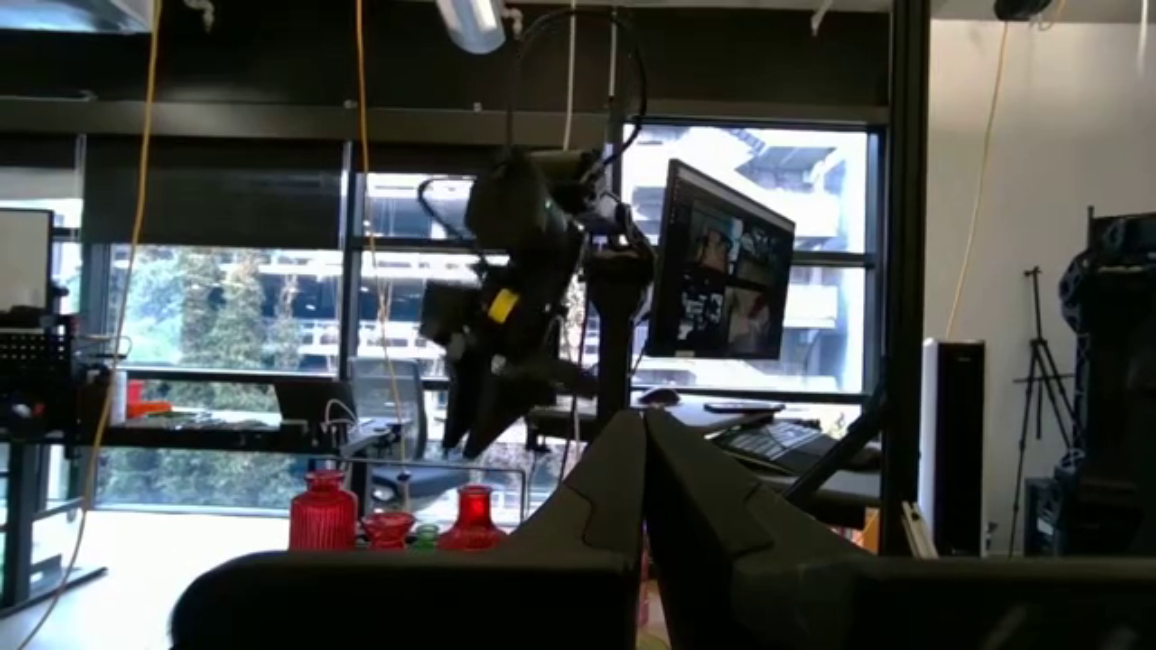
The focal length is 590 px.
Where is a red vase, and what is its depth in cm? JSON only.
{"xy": [322, 511], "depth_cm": 47.6}
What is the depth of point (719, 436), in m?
1.197
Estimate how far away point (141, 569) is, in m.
2.501
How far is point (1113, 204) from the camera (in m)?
3.174
